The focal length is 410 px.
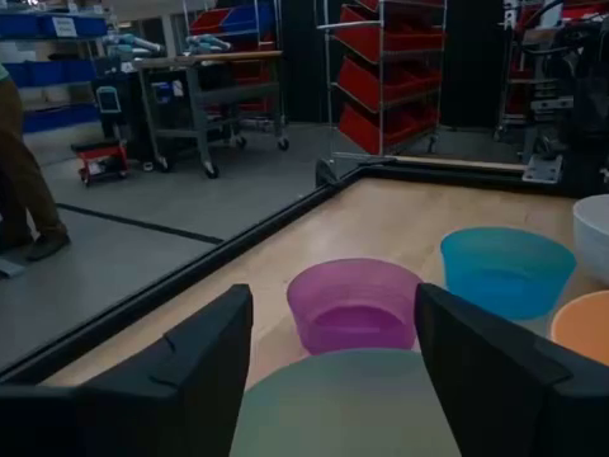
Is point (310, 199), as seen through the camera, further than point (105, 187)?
No

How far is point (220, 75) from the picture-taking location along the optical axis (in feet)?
11.869

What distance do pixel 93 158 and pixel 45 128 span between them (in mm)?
1716

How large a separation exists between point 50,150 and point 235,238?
474.6cm

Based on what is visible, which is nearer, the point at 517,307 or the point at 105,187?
the point at 517,307

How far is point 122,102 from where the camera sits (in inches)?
138.26

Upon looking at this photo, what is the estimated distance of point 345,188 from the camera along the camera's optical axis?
761 mm

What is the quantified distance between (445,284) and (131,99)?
12.056 ft

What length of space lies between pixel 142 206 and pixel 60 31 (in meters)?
3.039

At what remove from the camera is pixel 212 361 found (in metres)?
0.069

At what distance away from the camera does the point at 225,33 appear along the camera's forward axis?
4.699 meters

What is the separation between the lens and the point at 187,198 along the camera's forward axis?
3017 millimetres

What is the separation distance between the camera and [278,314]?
402 millimetres

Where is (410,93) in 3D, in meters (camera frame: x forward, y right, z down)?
(3.075, 0.791, -1.009)

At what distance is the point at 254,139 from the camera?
4.887 m

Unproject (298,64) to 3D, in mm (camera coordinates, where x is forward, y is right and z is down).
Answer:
(4675, -66, -1866)

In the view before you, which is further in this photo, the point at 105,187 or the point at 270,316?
the point at 105,187

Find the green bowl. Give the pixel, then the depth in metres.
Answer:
(344, 406), 0.222 metres
